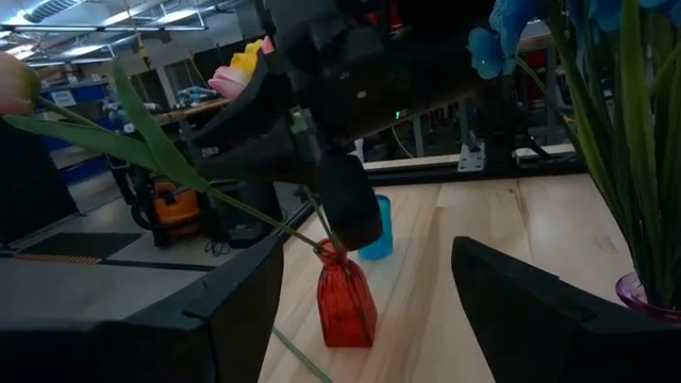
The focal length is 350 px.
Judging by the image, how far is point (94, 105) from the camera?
4491 millimetres

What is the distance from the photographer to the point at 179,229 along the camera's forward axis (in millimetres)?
2777

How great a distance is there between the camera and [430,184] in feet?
2.372

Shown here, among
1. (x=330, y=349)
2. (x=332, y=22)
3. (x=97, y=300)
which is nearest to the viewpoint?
(x=332, y=22)

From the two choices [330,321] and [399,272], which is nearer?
[330,321]

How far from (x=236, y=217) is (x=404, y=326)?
2.311m

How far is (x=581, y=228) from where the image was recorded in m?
0.466

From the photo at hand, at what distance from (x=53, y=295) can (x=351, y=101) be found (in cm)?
315.1

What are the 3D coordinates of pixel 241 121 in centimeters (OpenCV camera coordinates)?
(-7.0, -5.0, 23.8)

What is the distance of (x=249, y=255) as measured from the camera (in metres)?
0.088

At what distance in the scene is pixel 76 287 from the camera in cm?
247.5

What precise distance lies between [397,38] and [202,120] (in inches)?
148.41

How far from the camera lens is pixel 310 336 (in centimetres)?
38.9

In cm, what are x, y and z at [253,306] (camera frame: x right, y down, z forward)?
(-2.0, 2.5, 7.8)

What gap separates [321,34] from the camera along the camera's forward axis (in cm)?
16.2

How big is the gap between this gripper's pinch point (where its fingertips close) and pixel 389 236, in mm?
412

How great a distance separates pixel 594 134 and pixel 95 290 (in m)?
2.972

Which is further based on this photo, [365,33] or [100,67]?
[100,67]

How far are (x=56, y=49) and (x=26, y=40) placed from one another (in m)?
0.311

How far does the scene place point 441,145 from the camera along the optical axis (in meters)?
3.168

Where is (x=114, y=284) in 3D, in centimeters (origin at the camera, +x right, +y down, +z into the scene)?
(-160.7, 63.4, 240.2)

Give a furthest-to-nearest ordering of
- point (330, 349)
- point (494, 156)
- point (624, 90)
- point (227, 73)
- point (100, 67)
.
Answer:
point (100, 67), point (494, 156), point (330, 349), point (227, 73), point (624, 90)

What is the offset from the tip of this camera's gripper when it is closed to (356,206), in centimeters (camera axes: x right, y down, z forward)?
(-0.3, -1.3, 7.0)

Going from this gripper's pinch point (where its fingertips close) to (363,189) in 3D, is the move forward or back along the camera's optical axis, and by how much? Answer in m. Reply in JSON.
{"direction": "forward", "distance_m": 0.078}

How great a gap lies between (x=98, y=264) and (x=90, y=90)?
2.883 meters

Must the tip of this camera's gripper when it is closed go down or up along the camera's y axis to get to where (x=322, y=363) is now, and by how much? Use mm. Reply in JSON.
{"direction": "down", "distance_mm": 153}

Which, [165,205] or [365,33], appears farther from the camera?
[165,205]
